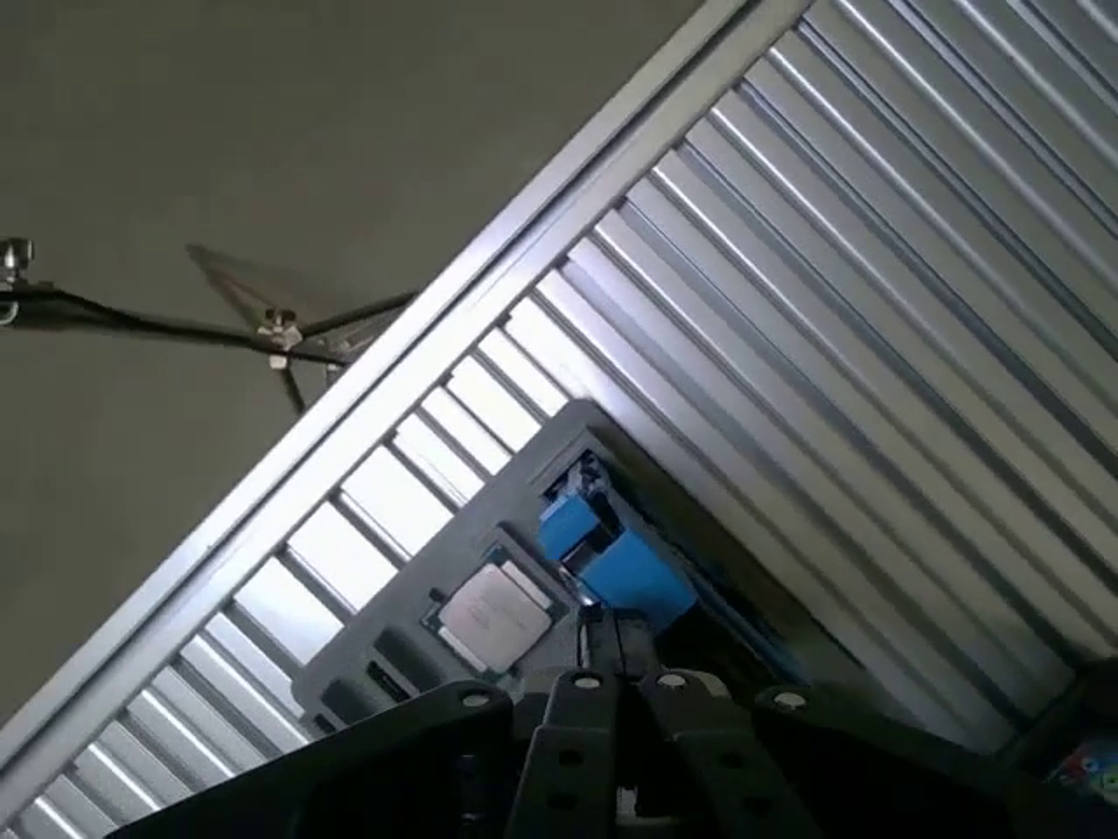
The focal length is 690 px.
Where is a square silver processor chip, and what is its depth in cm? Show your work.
Pixel: (491, 612)
Opposite edges: (466, 584), (529, 647)
Apparent size = √((529 - 466)² + (647 - 584)²) = 89 px
True size ≈ 4.2 cm
Depth = focal length · true size / apparent size = 690 · 4.2 / 89 = 32.6 cm
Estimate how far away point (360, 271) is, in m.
1.120
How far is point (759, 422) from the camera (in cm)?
33.6
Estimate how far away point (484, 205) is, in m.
1.109
